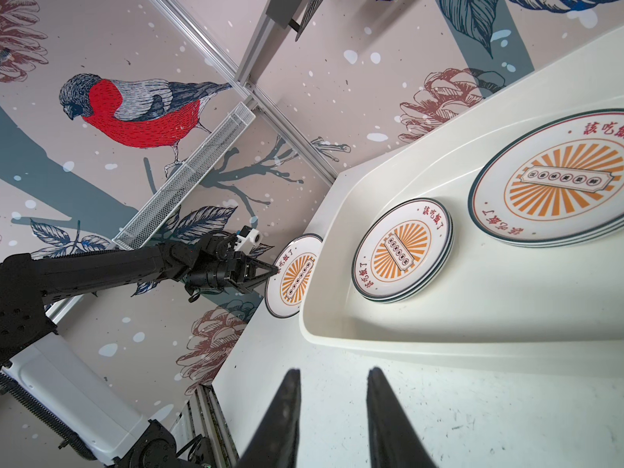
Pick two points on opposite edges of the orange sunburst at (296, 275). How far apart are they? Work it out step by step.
Physical size ≈ 11.0 cm
Edge pixels: (287, 304), (303, 254)
Apparent size = √((303 − 287)² + (304 − 254)²) = 52 px
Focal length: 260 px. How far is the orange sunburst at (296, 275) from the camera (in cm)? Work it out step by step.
Distance from the camera = focal length × physical size ÷ apparent size = 260 × 11.0 ÷ 52 = 55.0 cm
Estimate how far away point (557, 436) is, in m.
0.198
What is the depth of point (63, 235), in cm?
59.6
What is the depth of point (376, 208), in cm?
53.9
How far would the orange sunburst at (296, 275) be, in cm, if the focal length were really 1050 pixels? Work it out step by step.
Distance from the camera = focal length × physical size ÷ apparent size = 1050 × 11.0 ÷ 52 = 222.1 cm
